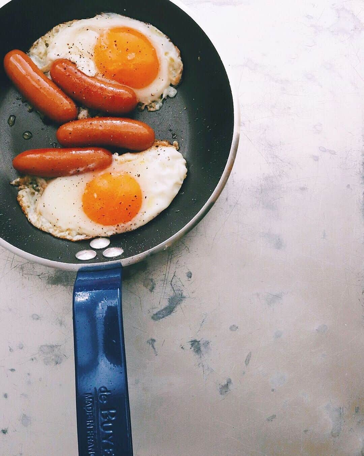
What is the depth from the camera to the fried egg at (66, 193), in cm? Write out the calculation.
Edge pixels: (23, 211), (187, 168)
Actual span parallel to the image plane: about 12.0 cm
Apparent span = sqrt((187 - 23)^2 + (211 - 168)^2) = 170 px
Focal length: about 460 px
Distance from the camera = focal length * actual span / apparent span = 460 * 12.0 / 170 = 32.5 cm
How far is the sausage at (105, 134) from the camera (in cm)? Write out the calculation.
Edge pixels: (56, 130), (155, 138)
Actual span parallel to the image plane: about 6.8 cm
Apparent span = sqrt((155 - 56)^2 + (138 - 130)^2) = 99 px
Distance from the camera = focal length * actual span / apparent span = 460 * 6.8 / 99 = 31.6 cm
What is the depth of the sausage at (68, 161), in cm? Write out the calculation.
Edge pixels: (12, 164), (112, 161)
Actual span parallel to the image plane: about 6.8 cm
Apparent span = sqrt((112 - 12)^2 + (164 - 161)^2) = 100 px
Distance from the camera = focal length * actual span / apparent span = 460 * 6.8 / 100 = 31.3 cm
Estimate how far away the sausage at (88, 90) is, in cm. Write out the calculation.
Edge pixels: (49, 70), (134, 108)
Actual span parallel to the image plane: about 6.5 cm
Apparent span = sqrt((134 - 49)^2 + (108 - 70)^2) = 93 px
Distance from the camera = focal length * actual span / apparent span = 460 * 6.5 / 93 = 32.2 cm
